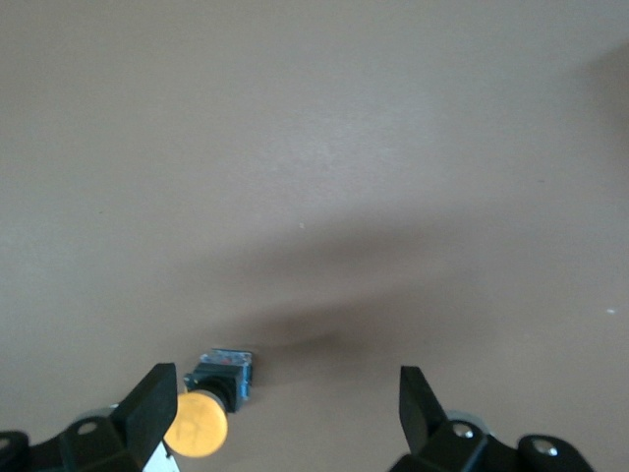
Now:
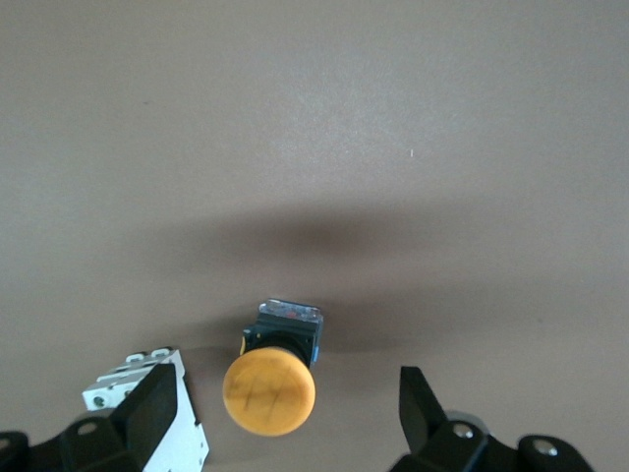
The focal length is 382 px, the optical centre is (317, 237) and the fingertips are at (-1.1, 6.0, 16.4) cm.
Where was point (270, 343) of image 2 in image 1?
[201, 387]
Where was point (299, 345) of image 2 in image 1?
[223, 387]
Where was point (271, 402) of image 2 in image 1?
[194, 432]
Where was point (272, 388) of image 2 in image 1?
[194, 422]
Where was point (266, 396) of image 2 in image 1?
[191, 428]
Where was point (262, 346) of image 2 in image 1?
[196, 389]
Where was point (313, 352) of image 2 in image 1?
[238, 389]
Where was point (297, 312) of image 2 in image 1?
[230, 358]
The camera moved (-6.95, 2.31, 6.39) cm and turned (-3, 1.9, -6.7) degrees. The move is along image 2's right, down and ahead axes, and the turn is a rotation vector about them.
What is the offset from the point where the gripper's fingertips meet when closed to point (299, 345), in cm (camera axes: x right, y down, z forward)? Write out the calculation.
In image 1: (223, 387)
Lens distortion: small
With the camera's turn undone = (223, 387) rotated by (3, -1.9, 6.7) degrees = (196, 353)
Parallax in x = 196 − 299 = -103 px
Pixels from centre = 196 − 317 = -121 px
Depth = (focal length × move right − pixels from centre × move ahead) ÷ parallax = (382 × (-6.95) − (-121) × 6.39) ÷ (-103) = (-2654.9 − (-773.19)) ÷ (-103) = -1881.71 ÷ (-103) = 18.3 cm
Right of the camera = (x − centre x) × depth ÷ focal length = (299 − 317) × 18.3 ÷ 382 = -0.9 cm
Down from the camera = (y − centre y) × depth ÷ focal length = (345 − 237) × 18.3 ÷ 382 = 5.2 cm
Offset = (right, down, depth) − fingertips = (-0.9, 5.2, 18.3) − (-1.1, 6.0, 16.4) = (0.2, -0.8, 1.9) cm
Between the fingers? no
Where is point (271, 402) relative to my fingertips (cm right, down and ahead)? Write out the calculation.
In image 1: (194, 432)
Lens distortion: small
With the camera's turn undone = (194, 432) rotated by (3, -1.9, 6.7) degrees = (162, 394)
Parallax in x = 162 − 271 = -109 px
Pixels from centre = 162 − 317 = -155 px
Depth = (focal length × move right − pixels from centre × move ahead) ÷ parallax = (382 × (-6.95) − (-155) × 6.39) ÷ (-109) = (-2654.9 − (-990.45)) ÷ (-109) = -1664.45 ÷ (-109) = 15.3 cm
Right of the camera = (x − centre x) × depth ÷ focal length = (271 − 317) × 15.3 ÷ 382 = -1.8 cm
Down from the camera = (y − centre y) × depth ÷ focal length = (402 − 237) × 15.3 ÷ 382 = 6.6 cm
Offset = (right, down, depth) − fingertips = (-1.8, 6.6, 15.3) − (-1.1, 6.0, 16.4) = (-0.7, 0.6, -1.1) cm
Between the fingers? yes
